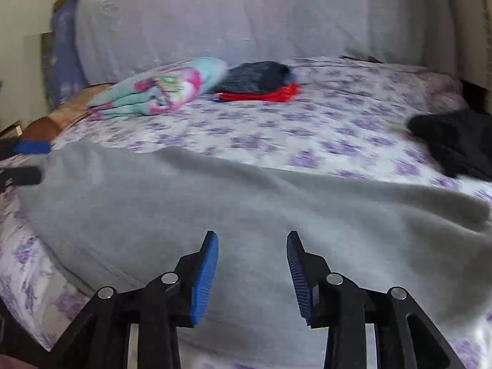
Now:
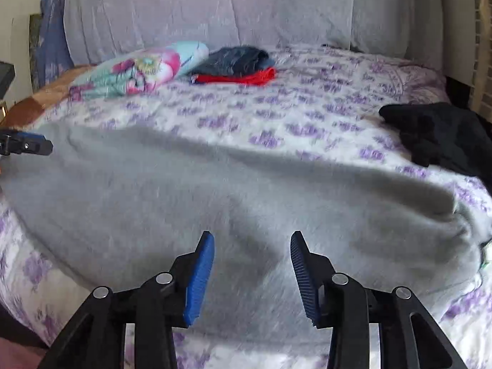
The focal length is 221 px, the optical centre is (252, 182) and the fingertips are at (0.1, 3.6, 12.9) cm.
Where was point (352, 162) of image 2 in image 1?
[391, 178]
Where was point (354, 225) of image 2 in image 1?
[389, 238]
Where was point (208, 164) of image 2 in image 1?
[250, 186]
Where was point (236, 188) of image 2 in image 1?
[279, 210]
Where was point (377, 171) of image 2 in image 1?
[414, 186]
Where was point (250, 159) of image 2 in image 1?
[292, 180]
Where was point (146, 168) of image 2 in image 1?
[180, 190]
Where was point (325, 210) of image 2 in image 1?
[362, 226]
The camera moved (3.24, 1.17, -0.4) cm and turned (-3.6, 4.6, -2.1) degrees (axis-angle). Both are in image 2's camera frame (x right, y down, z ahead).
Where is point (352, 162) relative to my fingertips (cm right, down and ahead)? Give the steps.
Same point in image 1: (391, 178)
Lens distortion: too large to triangulate
Depth ≈ 27.0 cm
Right of the camera ≈ 13.3 cm
Down from the camera ≈ -2.6 cm
From the fingertips = (right, down, depth) - fingertips = (13.3, -2.6, 27.0) - (0.1, 3.6, 12.9) = (13.2, -6.2, 14.1) cm
Would the fingertips close on that exact spot? no
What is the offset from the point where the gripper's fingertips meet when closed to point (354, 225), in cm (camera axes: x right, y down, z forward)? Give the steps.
Same point in image 1: (389, 238)
Lens distortion: too large to triangulate
Depth ≈ 16.1 cm
Right of the camera ≈ 8.1 cm
Down from the camera ≈ 3.4 cm
From the fingertips = (right, down, depth) - fingertips = (8.1, 3.4, 16.1) - (0.1, 3.6, 12.9) = (8.0, -0.2, 3.2) cm
Would the fingertips close on that exact spot? no
